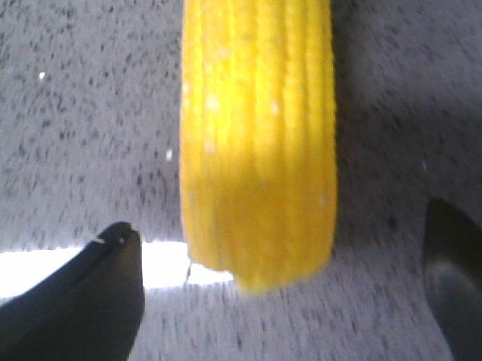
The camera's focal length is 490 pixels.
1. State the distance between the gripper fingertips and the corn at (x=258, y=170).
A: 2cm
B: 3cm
B
